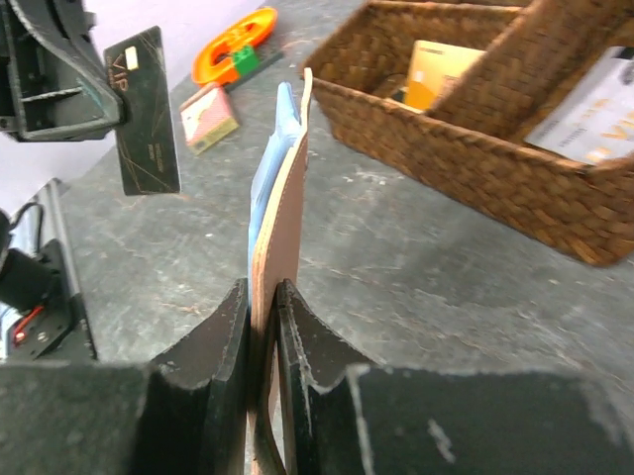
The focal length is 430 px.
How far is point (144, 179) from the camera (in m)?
0.244
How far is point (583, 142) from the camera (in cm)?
27.1
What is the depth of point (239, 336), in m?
0.094
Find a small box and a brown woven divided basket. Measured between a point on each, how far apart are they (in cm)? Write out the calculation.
Small box: pixel (207, 118), depth ~ 53.7 cm
Brown woven divided basket: pixel (589, 208), depth ~ 20.3 cm
Offset in the image plane ~ 26.8 cm
Depth offset = 53.7 - 20.3 = 33.4 cm
Distance = sqrt(offset in the image plane**2 + depth offset**2) = sqrt(26.8**2 + 33.4**2) = 42.8 cm
